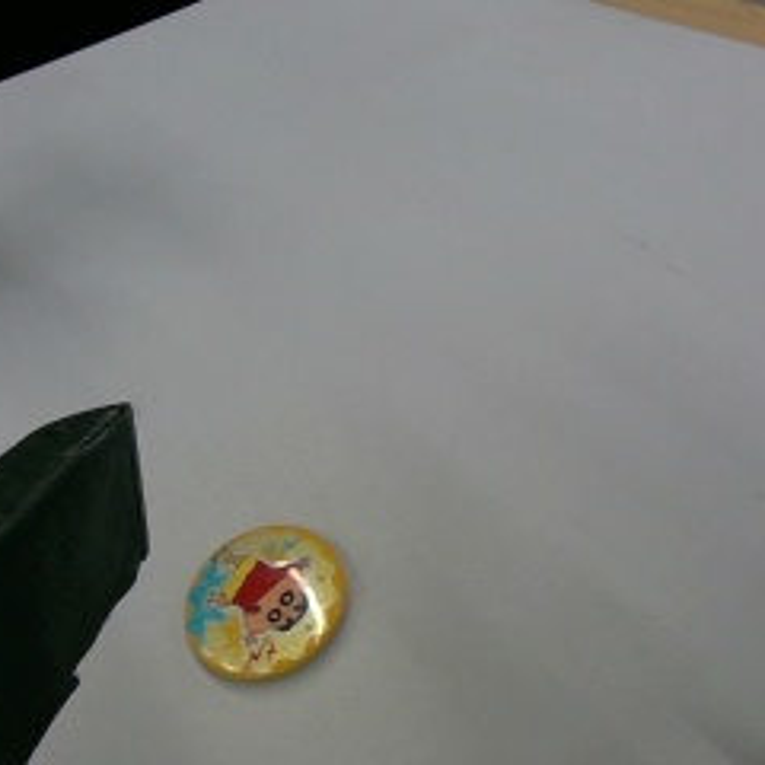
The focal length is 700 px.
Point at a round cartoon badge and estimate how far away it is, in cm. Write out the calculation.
Pixel: (269, 584)
Edges: (189, 602), (345, 602)
Size in pixels = 345 - 189 = 156 px
Physical size ≈ 4.3 cm
Depth = focal length * physical size / size in pixels = 700 * 4.3 / 156 = 19.3 cm
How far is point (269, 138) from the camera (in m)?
0.35
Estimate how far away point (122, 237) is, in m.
0.31
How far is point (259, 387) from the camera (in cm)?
24.1
